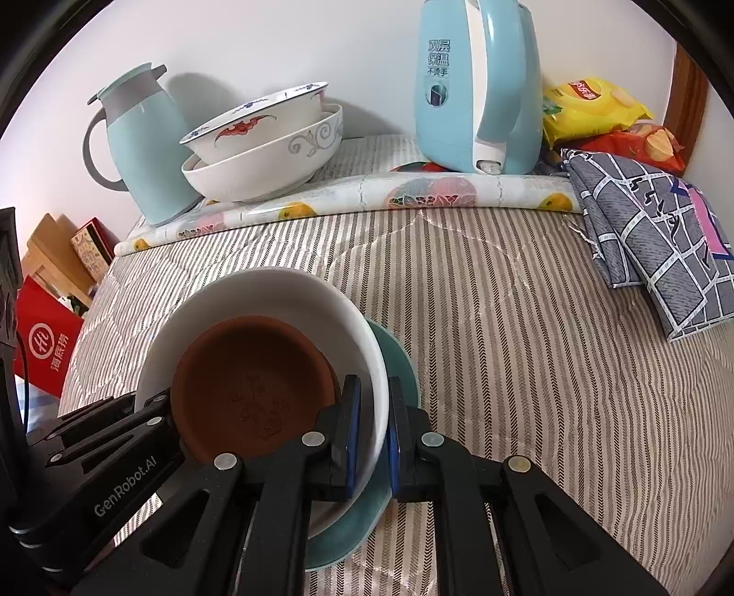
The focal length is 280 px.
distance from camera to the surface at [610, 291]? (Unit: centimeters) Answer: 17.4 centimeters
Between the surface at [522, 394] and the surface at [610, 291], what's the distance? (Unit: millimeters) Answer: 130 millimeters
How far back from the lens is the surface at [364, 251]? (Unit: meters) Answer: 0.226 meters
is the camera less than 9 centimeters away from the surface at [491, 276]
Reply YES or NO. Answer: NO
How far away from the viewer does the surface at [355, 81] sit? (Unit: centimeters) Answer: 28.5 centimeters
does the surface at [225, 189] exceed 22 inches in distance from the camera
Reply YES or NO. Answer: NO
